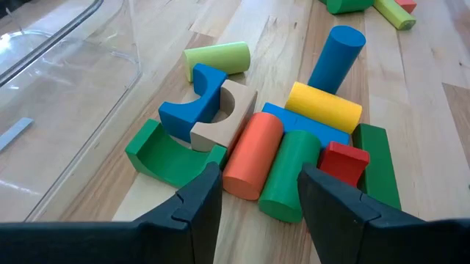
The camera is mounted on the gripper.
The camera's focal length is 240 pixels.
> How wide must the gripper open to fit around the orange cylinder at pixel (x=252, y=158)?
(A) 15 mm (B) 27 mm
B
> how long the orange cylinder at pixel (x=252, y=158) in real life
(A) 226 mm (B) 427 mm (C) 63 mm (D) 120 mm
C
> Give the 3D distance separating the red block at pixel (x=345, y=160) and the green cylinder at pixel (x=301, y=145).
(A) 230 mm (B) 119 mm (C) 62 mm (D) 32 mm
D
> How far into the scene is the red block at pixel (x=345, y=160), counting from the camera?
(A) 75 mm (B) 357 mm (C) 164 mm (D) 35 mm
C
